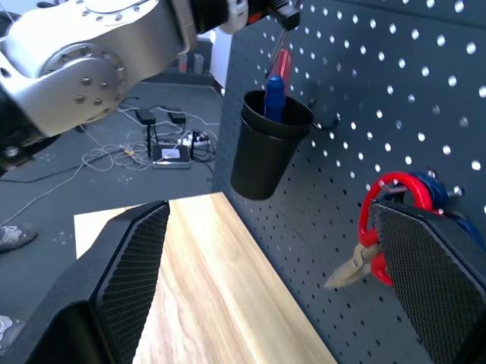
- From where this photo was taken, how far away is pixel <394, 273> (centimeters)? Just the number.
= 9
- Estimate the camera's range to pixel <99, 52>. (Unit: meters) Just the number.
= 0.17
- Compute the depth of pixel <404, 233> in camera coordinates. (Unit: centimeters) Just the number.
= 9
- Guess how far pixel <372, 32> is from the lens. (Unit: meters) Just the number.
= 0.26
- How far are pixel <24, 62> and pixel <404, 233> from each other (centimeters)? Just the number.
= 20
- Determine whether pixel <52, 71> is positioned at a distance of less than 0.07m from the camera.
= nope
